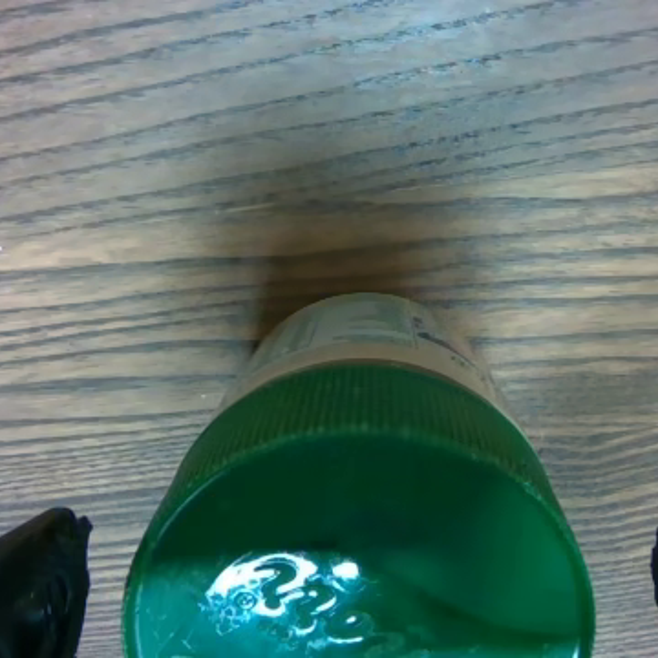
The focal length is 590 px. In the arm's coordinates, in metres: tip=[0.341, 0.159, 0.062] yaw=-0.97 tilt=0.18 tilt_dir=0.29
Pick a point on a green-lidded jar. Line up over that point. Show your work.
Green-lidded jar: pixel (360, 536)
Going straight down, the gripper lands at: (384, 543)
Error right in the image ≈ -0.004 m
Error up in the image ≈ 0.011 m
Image right, in the arm's axes = (cos(yaw), sin(yaw)) = (cos(-0.97), sin(-0.97)) = (0.565, -0.825)
Image up, in the arm's axes = (-sin(yaw), cos(yaw)) = (0.825, 0.565)
Move = error right × image right + error up × image up = -0.004 × (0.565, -0.825) + 0.011 × (0.825, 0.565) = (0.007, 0.010) m
Target = tip + move = (0.341, 0.159) + (0.007, 0.010) = (0.348, 0.169) m
Length of the move = √(0.007² + 0.010²) = 0.012 m
Lined up before the move (within 0.02 m)? 0.012 < 0.02, so yes
